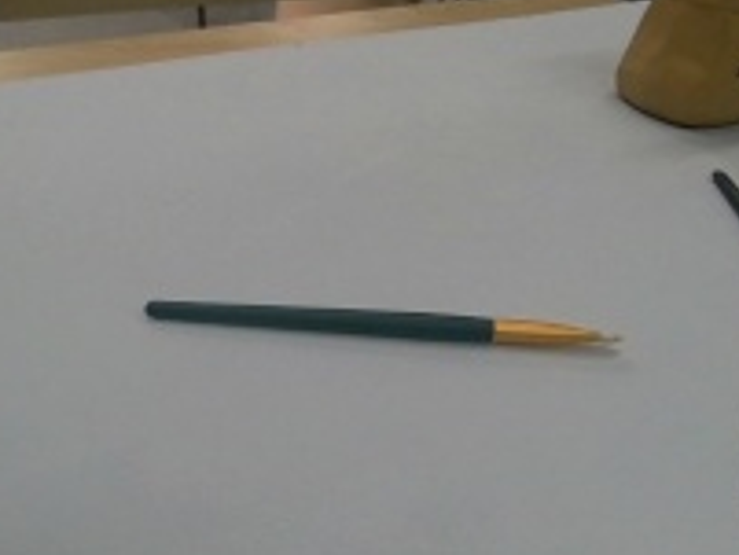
Tell me the distance from the camera to the surface at (354,67). I need it in mm. A rough figure will do. -> 457 millimetres
What is the direct line distance between the surface at (553,270) and the surface at (354,67)? I need it in mm. A rough figure will do. -> 205 millimetres
Quick one: depth of the surface at (553,270)? I need it in mm. A rough figure will do. -> 305 millimetres
